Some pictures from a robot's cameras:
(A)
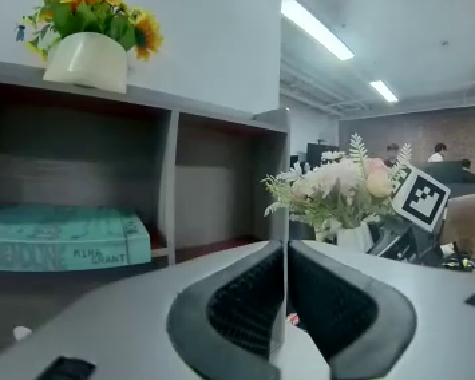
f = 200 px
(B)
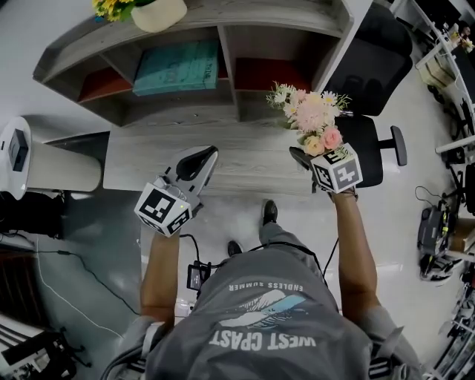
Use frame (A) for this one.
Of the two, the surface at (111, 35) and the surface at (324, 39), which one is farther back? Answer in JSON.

{"result": "surface at (324, 39)"}

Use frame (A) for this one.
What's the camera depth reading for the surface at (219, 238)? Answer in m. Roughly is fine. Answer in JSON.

{"result_m": 0.5}

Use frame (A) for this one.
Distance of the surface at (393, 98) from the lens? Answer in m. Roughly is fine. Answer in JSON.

{"result_m": 2.6}

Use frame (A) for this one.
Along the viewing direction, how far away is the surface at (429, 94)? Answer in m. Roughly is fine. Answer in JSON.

{"result_m": 2.7}

